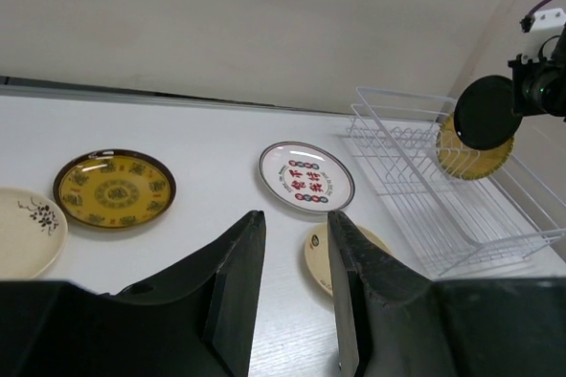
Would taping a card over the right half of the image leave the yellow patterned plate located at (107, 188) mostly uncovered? Yes
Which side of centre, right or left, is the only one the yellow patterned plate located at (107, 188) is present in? Left
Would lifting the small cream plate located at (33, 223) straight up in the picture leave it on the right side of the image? No
